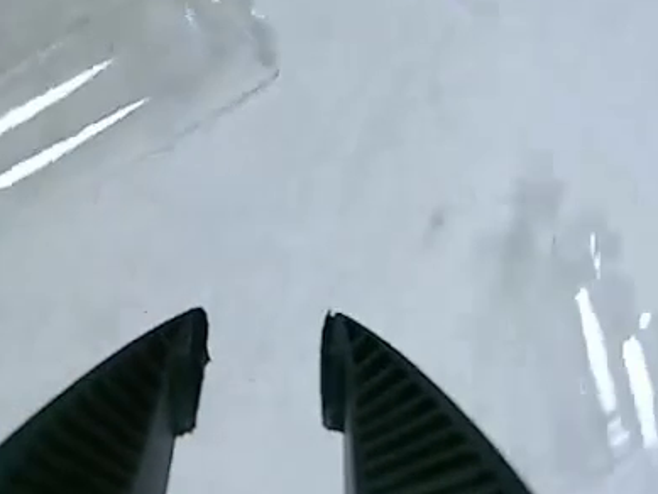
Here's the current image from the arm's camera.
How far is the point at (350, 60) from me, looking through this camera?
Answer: Approximately 24.6 cm.
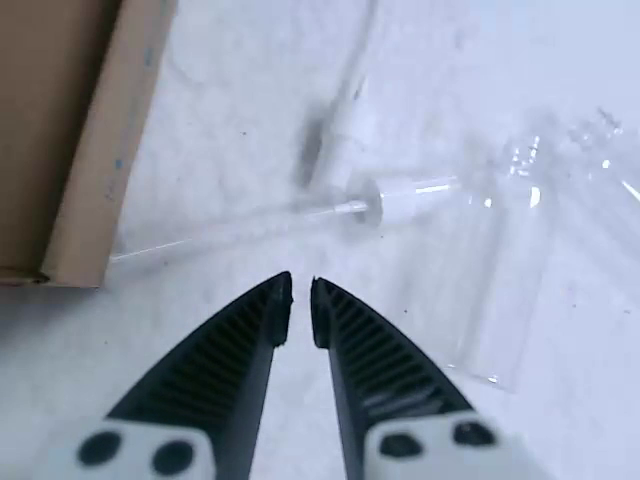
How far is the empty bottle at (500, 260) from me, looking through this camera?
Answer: Approximately 22.5 cm.
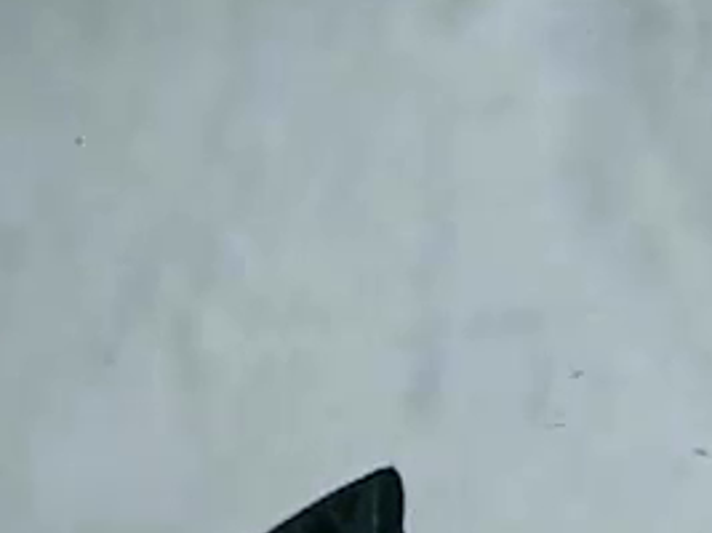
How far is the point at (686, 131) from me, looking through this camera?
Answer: Approximately 23.3 cm.
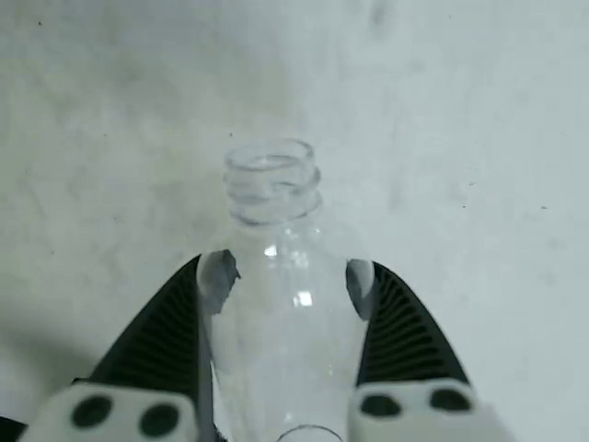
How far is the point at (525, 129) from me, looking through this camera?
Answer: Approximately 16.0 cm.
